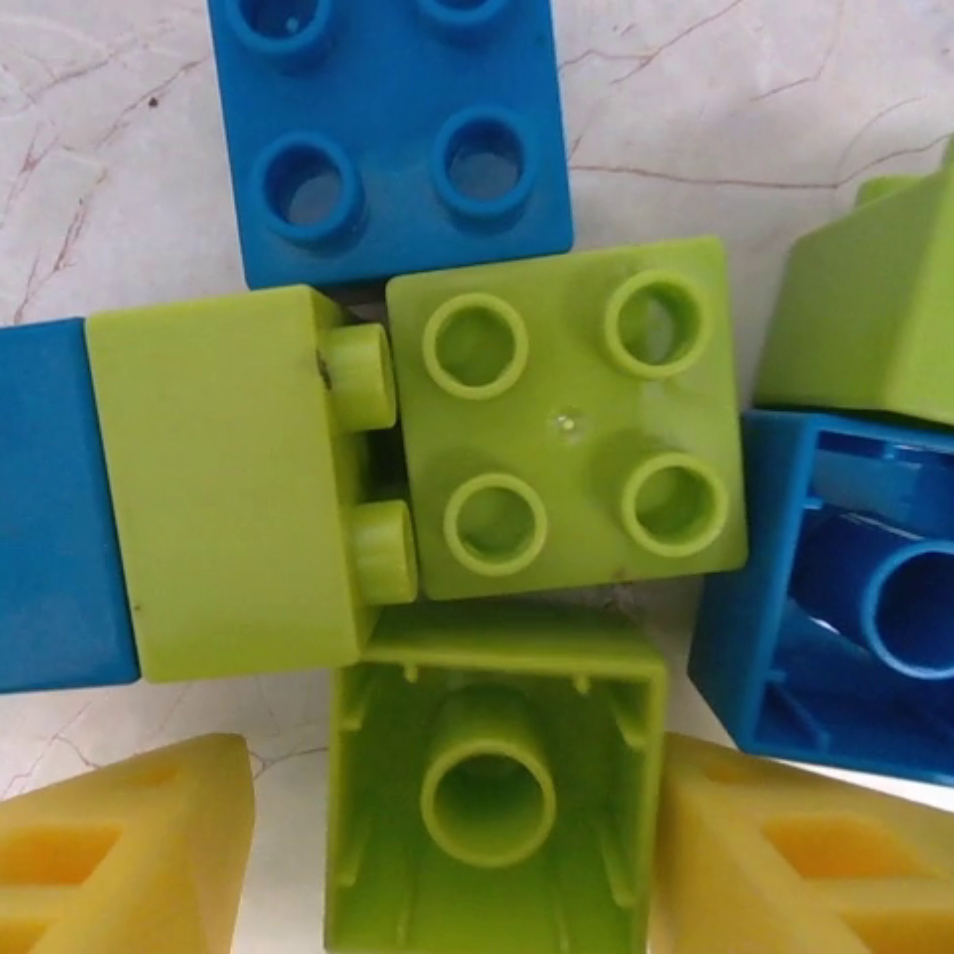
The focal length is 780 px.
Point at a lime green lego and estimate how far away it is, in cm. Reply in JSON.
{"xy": [239, 406], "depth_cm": 6.3}
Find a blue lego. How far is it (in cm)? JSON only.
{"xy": [889, 636], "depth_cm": 7.5}
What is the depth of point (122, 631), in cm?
6.6
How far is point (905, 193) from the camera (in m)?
0.064
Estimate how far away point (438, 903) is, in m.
0.080
